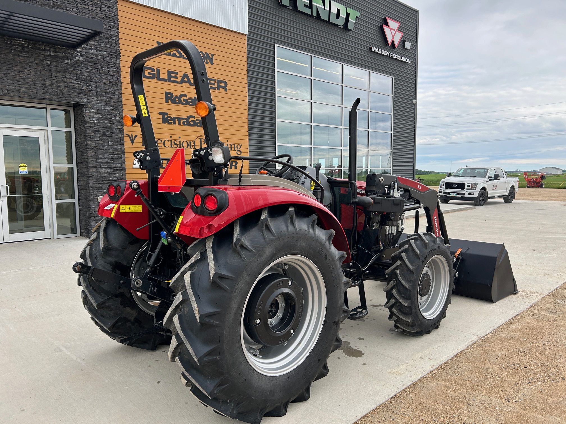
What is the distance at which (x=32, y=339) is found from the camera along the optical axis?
11.5ft

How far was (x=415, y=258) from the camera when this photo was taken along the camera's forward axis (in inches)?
133

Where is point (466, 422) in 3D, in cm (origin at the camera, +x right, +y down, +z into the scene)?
(110, 126, 229)

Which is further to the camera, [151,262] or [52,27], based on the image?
[52,27]

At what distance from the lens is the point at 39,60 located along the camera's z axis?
7.45 m

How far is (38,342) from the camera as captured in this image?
11.3ft

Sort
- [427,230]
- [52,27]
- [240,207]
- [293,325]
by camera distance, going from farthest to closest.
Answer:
[52,27] > [427,230] > [293,325] > [240,207]

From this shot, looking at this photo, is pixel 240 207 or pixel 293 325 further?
pixel 293 325

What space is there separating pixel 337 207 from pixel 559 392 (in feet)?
7.07

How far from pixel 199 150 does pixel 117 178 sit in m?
7.13

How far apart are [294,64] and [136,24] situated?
5.44 meters

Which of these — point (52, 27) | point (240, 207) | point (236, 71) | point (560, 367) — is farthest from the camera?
point (236, 71)

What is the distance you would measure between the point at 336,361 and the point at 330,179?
1.65 m

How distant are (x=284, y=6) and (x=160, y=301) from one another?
11661mm

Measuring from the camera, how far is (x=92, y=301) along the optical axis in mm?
2906

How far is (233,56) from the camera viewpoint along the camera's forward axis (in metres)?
11.0

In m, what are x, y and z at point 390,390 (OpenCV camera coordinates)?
(0.73, 1.22, 2.62)

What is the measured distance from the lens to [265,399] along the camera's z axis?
7.12ft

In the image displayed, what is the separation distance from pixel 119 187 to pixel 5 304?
2.68 metres

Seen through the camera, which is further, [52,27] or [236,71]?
[236,71]

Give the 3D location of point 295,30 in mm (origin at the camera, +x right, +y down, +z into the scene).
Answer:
(399, -5955, 12562)

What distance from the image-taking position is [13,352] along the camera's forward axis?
325cm

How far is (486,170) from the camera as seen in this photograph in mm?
18469
